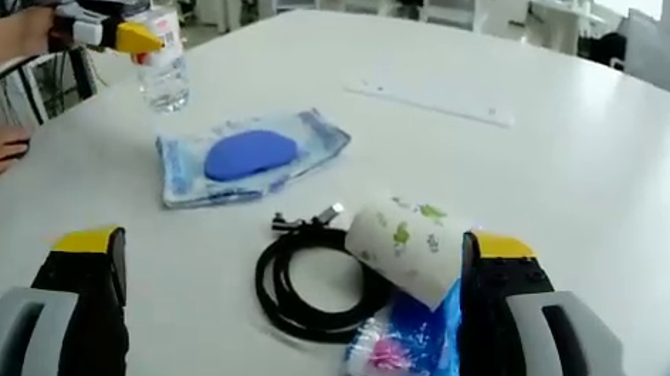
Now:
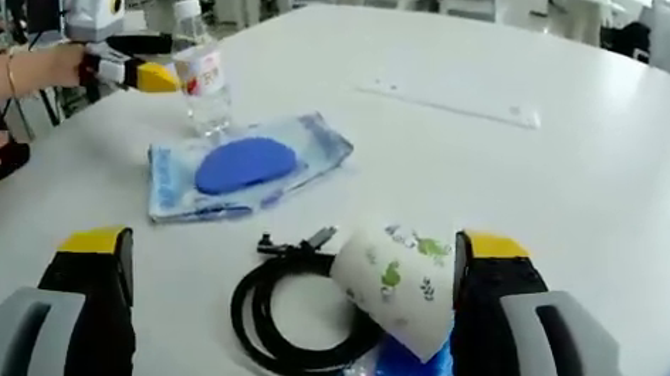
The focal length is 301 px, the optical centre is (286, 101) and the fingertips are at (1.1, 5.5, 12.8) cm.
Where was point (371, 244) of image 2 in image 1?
[379, 212]
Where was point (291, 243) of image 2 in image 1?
[303, 219]
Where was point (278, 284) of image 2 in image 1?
[294, 257]
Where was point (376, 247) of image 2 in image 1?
[385, 214]
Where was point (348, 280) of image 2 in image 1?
[362, 244]
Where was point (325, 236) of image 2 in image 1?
[333, 213]
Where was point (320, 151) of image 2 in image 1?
[319, 142]
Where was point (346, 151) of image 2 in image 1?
[344, 141]
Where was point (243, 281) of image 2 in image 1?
[262, 256]
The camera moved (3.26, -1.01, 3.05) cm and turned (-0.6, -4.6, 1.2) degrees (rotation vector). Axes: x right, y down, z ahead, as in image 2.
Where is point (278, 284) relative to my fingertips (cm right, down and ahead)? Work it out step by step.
In image 1: (294, 257)
Lens distortion: large, but it mostly cancels out here
Without the rotation = (294, 257) rotated by (0.6, 4.6, -1.2) degrees = (321, 253)
Parallax in x = 321 - 278 = 43 px
Pixels from centre = 321 - 286 = 35 px
Depth = (focal length · move right - pixels from centre · move ahead) / parallax = (301 · 3.26 - 35 · 3.05) / 43 = (981.26 - 106.75) / 43 = 874.51 / 43 = 20.3 cm
Right of the camera ≈ -0.6 cm
Down from the camera ≈ 14.3 cm
Offset = (right, down, depth) - fingertips = (-0.6, 14.3, 20.3) - (1.1, 5.5, 12.8) = (-1.7, 8.8, 7.5) cm
Between the fingers? no
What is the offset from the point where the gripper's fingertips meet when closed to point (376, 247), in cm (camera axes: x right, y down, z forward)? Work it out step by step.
In image 1: (385, 214)
Lens distortion: large, but it mostly cancels out here
Without the rotation = (385, 214) rotated by (0.6, 4.6, -1.2) degrees = (415, 211)
Parallax in x = 415 - 376 = 39 px
Pixels from centre = 415 - 286 = 129 px
Depth = (focal length · move right - pixels from centre · move ahead) / parallax = (301 · 3.26 - 129 · 3.05) / 39 = (981.26 - 393.45) / 39 = 587.81 / 39 = 15.1 cm
Right of the camera ≈ 5.1 cm
Down from the camera ≈ 8.3 cm
Offset = (right, down, depth) - fingertips = (5.1, 8.3, 15.1) - (1.1, 5.5, 12.8) = (4.0, 2.8, 2.3) cm
Between the fingers? no
